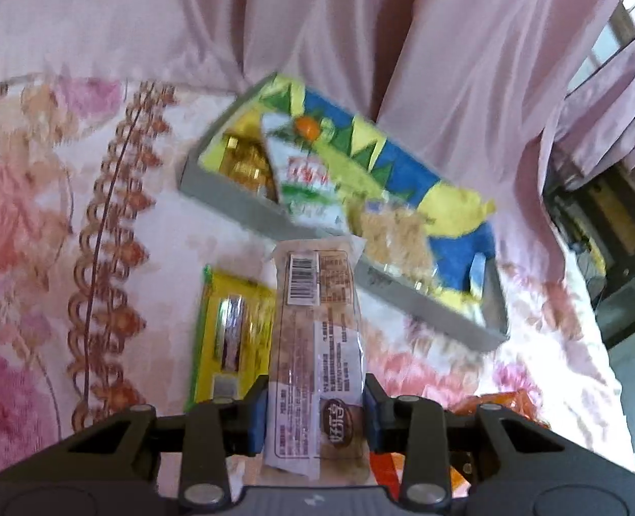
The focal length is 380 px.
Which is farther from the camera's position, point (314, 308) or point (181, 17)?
point (181, 17)

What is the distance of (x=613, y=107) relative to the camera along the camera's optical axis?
636 mm

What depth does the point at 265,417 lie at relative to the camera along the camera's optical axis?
11.2 centimetres

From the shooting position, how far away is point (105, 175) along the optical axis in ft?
0.843

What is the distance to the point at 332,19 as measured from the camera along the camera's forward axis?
0.446 metres

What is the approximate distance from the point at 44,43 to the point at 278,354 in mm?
409

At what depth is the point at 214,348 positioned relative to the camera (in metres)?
0.224

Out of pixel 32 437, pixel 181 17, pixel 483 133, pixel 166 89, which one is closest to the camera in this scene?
pixel 32 437

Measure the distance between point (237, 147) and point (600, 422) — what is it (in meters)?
0.617

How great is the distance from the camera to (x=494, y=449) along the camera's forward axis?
6.7 cm

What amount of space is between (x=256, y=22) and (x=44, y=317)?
0.425m

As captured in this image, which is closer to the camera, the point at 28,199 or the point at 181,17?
the point at 28,199

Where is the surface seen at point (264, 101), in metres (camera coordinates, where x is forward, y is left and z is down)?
(0.446, 0.066, -0.199)

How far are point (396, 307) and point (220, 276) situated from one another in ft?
0.565

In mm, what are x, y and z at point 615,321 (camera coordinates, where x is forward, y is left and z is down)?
(1521, -1586, 293)

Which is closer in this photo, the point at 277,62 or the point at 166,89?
the point at 166,89

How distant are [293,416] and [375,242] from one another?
0.254 m

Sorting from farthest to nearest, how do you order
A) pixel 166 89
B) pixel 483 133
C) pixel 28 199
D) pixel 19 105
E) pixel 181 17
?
1. pixel 483 133
2. pixel 181 17
3. pixel 166 89
4. pixel 19 105
5. pixel 28 199

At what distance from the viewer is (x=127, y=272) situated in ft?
0.745

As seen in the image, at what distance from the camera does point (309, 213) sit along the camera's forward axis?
0.301m

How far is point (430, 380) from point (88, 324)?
282mm

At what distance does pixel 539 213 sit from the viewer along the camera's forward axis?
1.852ft

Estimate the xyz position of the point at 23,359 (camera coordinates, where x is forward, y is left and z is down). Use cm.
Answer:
(15.7, 16.3, 5.2)
